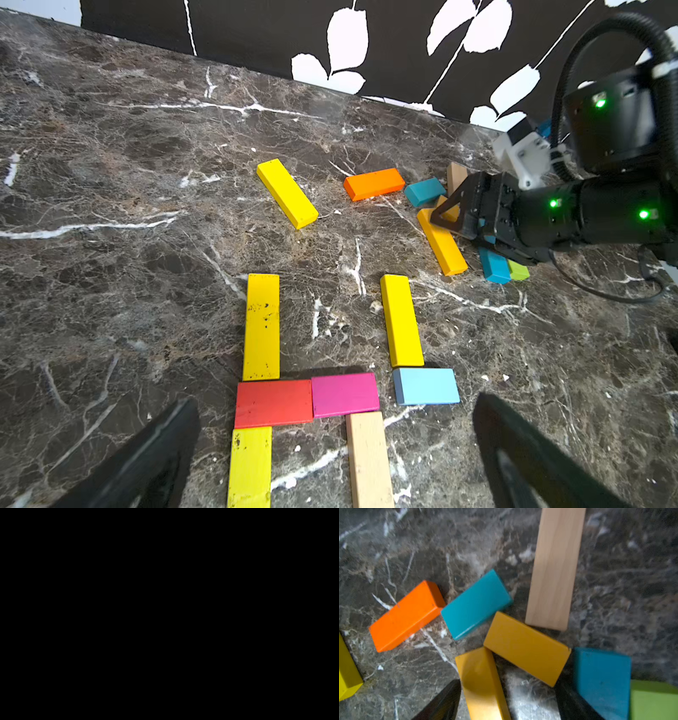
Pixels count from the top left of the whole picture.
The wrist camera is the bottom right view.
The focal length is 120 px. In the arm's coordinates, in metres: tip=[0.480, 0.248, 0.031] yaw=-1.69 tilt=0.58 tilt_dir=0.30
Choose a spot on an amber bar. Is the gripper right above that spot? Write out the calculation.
Amber bar: pixel (482, 682)
Where the gripper would land: (510, 679)
Offset right in the picture: about -0.020 m
Offset up in the picture: about 0.001 m
Picture right, in the arm's axes = (cos(yaw), sin(yaw)) = (cos(-1.69), sin(-1.69)) = (-0.119, -0.993)
Picture up, in the arm's axes = (-sin(yaw), cos(yaw)) = (0.993, -0.119)
Move = offset right * picture right + offset up * picture up = -0.020 * (-0.119, -0.993) + 0.001 * (0.993, -0.119) = (0.003, 0.020) m
Goal = tip + move = (0.480, 0.248) + (0.003, 0.020) = (0.483, 0.268) m
Distance to move = sqrt(0.003^2 + 0.020^2) = 0.02022 m
Lined up (within 0.02 m)? 0.02022 >= 0.02, so no
